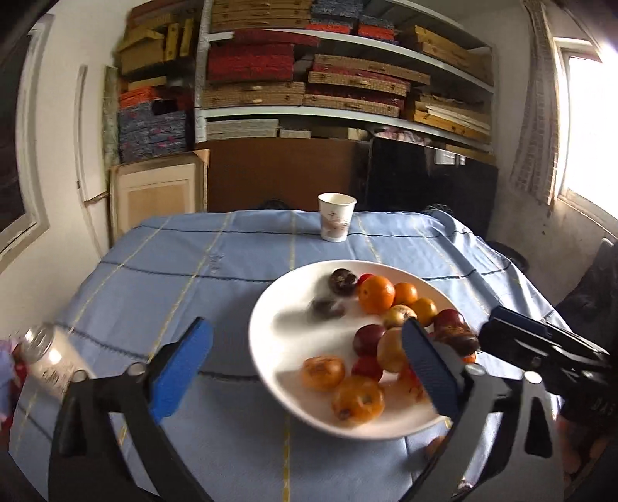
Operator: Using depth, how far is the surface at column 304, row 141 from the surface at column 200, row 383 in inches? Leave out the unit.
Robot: 47.3
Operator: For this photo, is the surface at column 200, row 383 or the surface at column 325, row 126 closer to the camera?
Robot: surface at column 200, row 383
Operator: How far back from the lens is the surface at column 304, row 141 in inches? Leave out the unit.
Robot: 45.3
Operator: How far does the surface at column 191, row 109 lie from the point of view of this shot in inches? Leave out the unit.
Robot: 42.0
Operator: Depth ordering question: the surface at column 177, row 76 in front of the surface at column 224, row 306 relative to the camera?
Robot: Nope.
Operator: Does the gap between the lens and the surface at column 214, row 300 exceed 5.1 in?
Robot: Yep.
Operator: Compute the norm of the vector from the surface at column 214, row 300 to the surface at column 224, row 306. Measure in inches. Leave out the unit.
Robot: 0.8
